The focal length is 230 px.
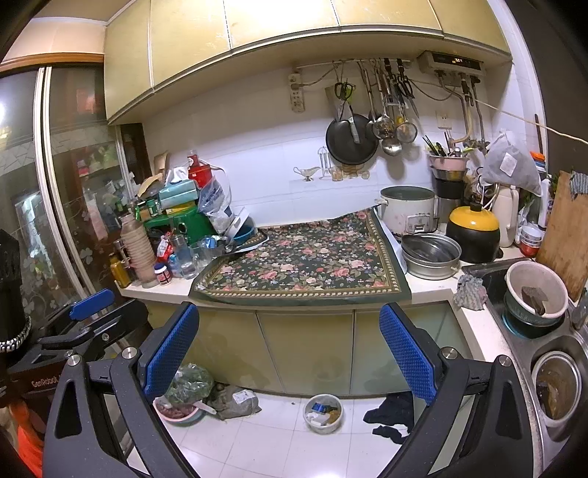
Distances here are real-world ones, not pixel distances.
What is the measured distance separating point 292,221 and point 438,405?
1.089 metres

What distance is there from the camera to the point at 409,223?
751 mm

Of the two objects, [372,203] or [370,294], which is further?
[372,203]

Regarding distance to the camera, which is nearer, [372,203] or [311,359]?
[311,359]

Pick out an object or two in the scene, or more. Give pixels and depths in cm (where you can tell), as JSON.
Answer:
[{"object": "sink", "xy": [544, 330]}, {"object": "floral mat", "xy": [305, 261], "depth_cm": 82.9}, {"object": "grey crumpled bag", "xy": [235, 399], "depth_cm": 94.4}, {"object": "glass door", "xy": [48, 205]}, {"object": "green bag", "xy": [189, 384], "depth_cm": 87.1}, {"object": "dark cloth", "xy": [391, 414], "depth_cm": 75.7}]

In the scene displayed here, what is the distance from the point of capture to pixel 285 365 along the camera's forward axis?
837mm

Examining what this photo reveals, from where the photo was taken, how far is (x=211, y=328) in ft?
2.670

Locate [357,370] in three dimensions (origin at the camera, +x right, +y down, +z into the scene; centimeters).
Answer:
(28.5, 51.5, 77.4)

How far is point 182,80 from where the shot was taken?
65.2 centimetres

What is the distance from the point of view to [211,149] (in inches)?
40.61

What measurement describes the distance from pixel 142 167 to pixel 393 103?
137.9 cm

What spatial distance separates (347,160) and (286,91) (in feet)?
1.386

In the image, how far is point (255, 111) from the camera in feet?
3.001

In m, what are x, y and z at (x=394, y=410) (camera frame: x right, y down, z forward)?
(0.516, 0.809, 0.765)

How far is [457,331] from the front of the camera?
1.513ft

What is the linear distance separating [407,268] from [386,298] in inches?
5.56

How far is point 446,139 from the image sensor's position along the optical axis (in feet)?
2.342

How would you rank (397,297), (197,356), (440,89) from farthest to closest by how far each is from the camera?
(197,356)
(440,89)
(397,297)
